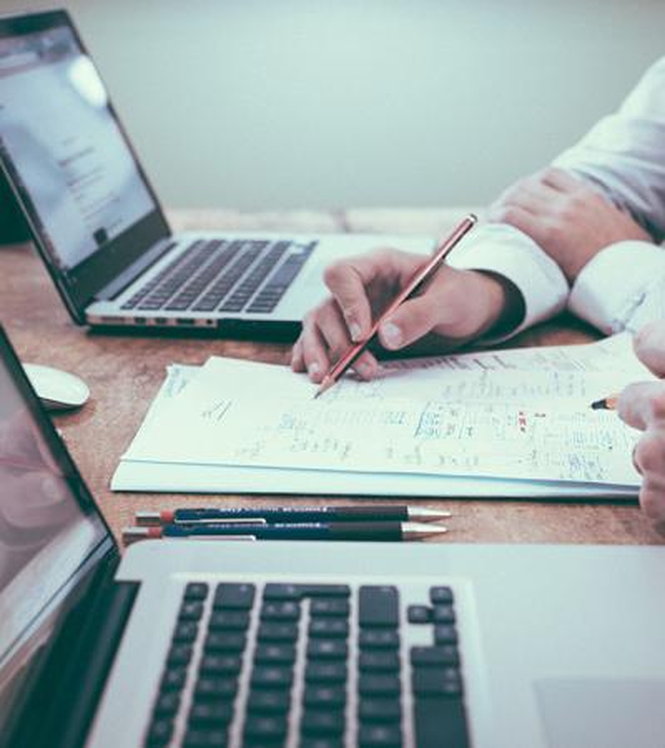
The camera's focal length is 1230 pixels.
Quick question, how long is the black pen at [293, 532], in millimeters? I'd guess 145 millimeters.
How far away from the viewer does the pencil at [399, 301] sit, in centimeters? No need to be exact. Roughly 70 centimeters.
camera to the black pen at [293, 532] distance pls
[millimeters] It's 559 millimeters away.
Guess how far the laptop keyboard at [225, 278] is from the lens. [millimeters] Approximately 833 millimeters.
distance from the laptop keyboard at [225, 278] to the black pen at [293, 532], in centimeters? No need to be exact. 31 centimeters
